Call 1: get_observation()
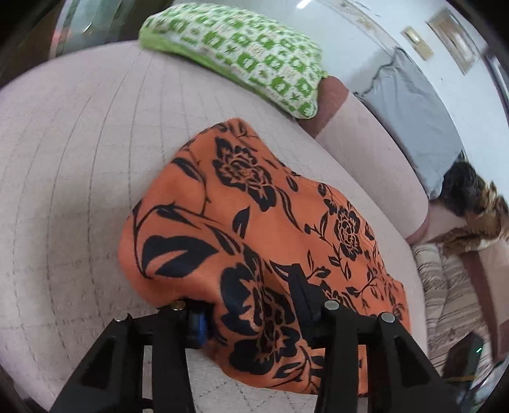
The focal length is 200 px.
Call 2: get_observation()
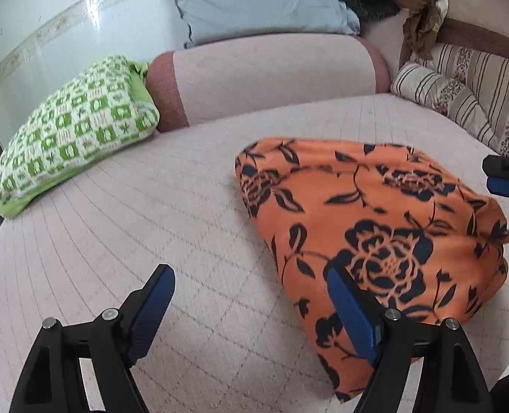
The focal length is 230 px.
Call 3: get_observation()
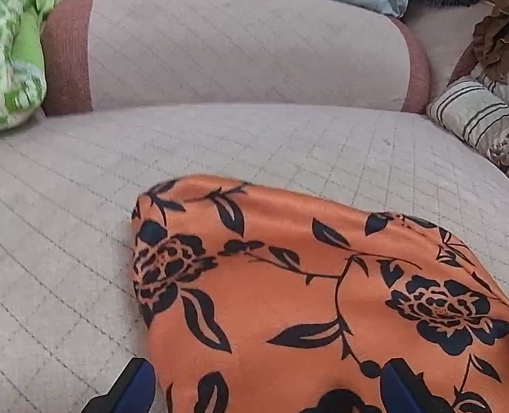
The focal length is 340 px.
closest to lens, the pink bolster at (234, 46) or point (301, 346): Point (301, 346).
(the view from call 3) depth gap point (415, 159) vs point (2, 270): 25 centimeters.
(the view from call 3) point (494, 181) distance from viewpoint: 48 centimeters.
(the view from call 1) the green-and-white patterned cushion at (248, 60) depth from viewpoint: 33 centimeters.
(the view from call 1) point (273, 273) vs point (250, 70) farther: Point (250, 70).
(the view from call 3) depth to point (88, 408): 7 centimeters.
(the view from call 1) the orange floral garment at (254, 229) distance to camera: 13 centimeters.
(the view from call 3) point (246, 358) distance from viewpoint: 13 centimeters.
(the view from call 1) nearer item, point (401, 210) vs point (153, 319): Point (153, 319).
